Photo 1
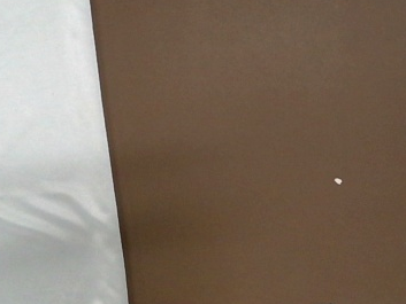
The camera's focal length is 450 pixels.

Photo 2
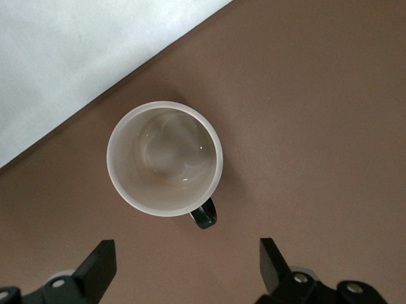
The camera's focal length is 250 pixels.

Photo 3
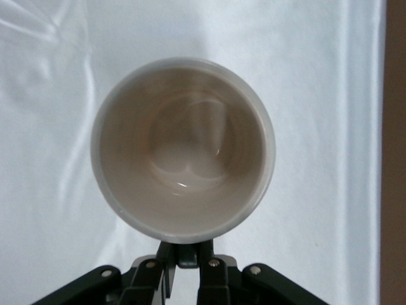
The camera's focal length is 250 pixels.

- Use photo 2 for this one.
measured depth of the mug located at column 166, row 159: 0.284 metres
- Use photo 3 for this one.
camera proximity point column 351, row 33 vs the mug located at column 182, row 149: the mug located at column 182, row 149
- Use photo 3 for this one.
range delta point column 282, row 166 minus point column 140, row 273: 0.196 metres
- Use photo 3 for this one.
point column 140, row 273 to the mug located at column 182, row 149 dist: 0.110 metres
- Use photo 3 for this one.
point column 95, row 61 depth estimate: 0.285 metres
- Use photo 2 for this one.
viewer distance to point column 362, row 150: 0.278 metres
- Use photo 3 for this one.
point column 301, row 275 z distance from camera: 0.321 metres
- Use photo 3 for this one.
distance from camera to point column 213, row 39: 0.286 metres
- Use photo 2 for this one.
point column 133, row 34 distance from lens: 0.266 metres
